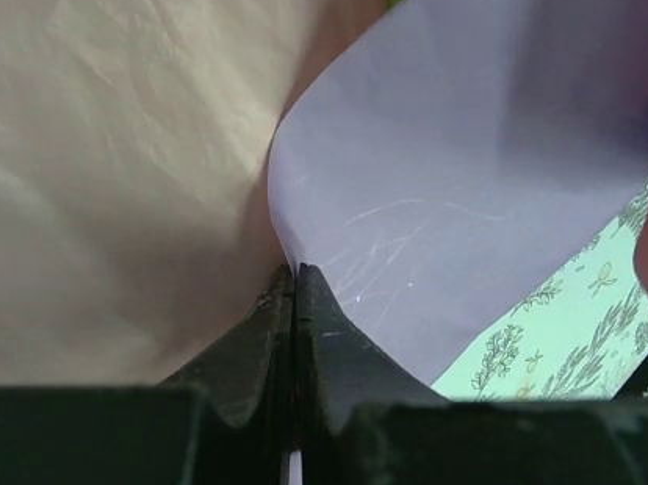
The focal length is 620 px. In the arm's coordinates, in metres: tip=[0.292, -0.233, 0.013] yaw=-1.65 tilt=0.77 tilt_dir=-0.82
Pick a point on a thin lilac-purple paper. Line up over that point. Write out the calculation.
Thin lilac-purple paper: pixel (489, 124)
Going straight down, the gripper lands at: (279, 274)
Offset right in the picture: about 0.060 m
Offset up in the picture: about 0.034 m
Picture right, in the arm's axes = (cos(yaw), sin(yaw)) = (cos(-1.65), sin(-1.65)) = (-0.079, -0.997)
Picture up, in the arm's axes = (-sin(yaw), cos(yaw)) = (0.997, -0.079)
Move = offset right * picture right + offset up * picture up = 0.060 * (-0.079, -0.997) + 0.034 * (0.997, -0.079) = (0.029, -0.063) m
Target = tip + move = (0.292, -0.233) + (0.029, -0.063) = (0.321, -0.296) m
Distance to move = sqrt(0.029^2 + (-0.063)^2) = 0.069 m
Already lined up (within 0.02 m)? 0.069 >= 0.02, so no
